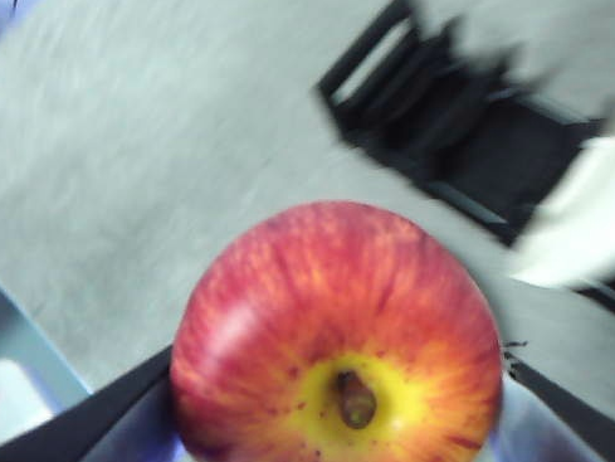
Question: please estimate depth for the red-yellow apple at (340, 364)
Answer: Roughly 10.7 centimetres.

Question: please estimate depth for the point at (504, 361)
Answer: Roughly 12.1 centimetres.

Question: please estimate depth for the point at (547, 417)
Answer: Roughly 10.1 centimetres.

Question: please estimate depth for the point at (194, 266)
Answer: Roughly 50.0 centimetres.

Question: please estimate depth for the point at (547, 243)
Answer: Roughly 30.3 centimetres.

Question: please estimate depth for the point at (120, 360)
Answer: Roughly 48.4 centimetres.

